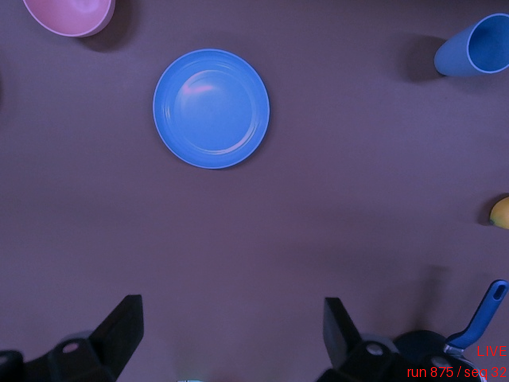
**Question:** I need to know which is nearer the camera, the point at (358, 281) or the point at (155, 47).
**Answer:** The point at (155, 47)

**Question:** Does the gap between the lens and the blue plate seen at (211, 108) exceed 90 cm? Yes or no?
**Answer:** No

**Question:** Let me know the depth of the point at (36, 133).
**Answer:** 55.4 cm

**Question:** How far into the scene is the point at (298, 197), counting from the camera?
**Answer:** 58.4 cm

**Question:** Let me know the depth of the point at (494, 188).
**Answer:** 58.3 cm

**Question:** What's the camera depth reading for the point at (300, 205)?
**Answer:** 58.7 cm

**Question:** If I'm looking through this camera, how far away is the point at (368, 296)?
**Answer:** 63.1 cm

